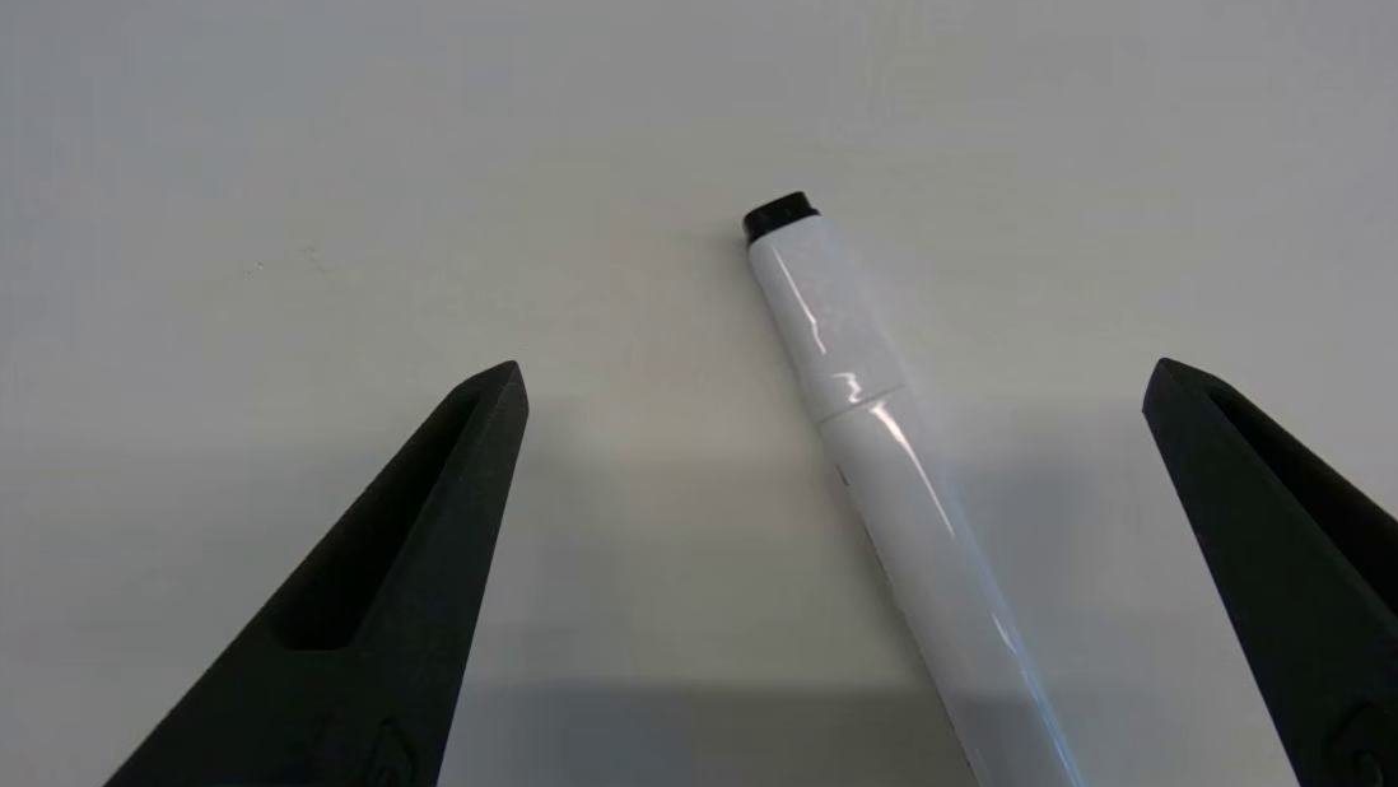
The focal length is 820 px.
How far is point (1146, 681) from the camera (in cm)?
14.2
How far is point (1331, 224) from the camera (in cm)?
15.3
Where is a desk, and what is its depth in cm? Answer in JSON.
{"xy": [211, 145], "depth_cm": 14.4}
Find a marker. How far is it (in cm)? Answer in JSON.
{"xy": [900, 516], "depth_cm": 13.3}
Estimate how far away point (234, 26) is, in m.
0.147
